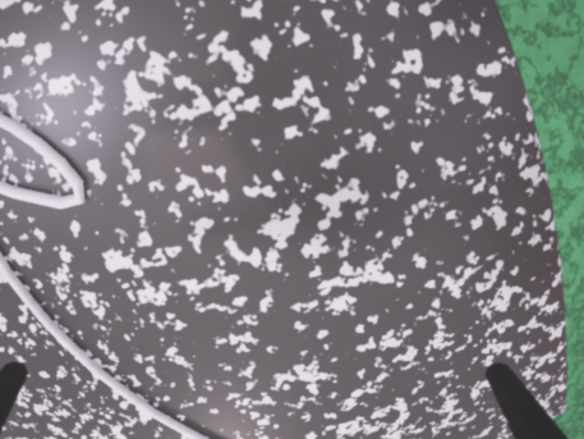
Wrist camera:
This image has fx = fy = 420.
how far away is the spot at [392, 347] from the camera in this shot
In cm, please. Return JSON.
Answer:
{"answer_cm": 16.8}
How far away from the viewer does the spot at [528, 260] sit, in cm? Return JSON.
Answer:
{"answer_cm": 15.7}
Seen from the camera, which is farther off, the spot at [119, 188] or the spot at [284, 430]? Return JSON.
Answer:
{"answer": "spot at [284, 430]"}
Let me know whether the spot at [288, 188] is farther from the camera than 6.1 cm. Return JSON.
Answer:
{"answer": true}
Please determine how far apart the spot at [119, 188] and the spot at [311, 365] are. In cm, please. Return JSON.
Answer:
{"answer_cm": 10.3}
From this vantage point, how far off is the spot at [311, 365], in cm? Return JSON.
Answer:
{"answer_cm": 16.8}
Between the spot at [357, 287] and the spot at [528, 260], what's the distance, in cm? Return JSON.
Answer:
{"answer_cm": 7.5}
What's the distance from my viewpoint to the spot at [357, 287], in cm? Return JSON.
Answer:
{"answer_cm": 15.4}
